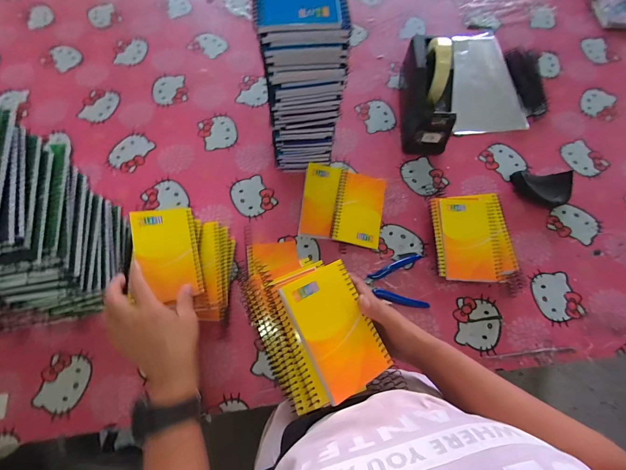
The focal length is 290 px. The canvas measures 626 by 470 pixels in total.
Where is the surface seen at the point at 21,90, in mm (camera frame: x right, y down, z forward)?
(-612, -304, 613)

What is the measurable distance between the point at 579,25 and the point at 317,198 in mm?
789

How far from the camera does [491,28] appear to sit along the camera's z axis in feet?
2.240

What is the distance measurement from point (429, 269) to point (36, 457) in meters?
1.644

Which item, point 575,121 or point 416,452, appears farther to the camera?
point 575,121

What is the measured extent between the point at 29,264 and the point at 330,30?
372 millimetres

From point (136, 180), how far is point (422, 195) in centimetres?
53.0

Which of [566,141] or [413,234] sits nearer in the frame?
[413,234]

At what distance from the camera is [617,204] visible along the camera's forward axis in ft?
1.775

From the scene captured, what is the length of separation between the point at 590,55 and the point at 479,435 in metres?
0.906

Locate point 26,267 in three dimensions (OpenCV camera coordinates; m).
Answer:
(-0.273, 0.031, 0.278)

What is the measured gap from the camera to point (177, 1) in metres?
0.700

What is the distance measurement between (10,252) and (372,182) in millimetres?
468

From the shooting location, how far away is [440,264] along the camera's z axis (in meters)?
0.454

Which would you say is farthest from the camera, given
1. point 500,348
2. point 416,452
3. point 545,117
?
point 545,117

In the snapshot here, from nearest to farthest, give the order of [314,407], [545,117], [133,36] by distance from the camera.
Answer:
[314,407] < [545,117] < [133,36]

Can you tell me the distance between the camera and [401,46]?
66.2cm

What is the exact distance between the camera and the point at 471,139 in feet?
1.943

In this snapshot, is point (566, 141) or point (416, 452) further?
point (566, 141)

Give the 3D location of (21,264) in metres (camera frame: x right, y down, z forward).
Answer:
(-0.270, 0.027, 0.270)

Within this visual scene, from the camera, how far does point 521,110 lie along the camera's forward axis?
594mm

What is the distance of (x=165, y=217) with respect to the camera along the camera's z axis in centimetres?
43.0

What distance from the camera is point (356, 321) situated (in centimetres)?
33.0
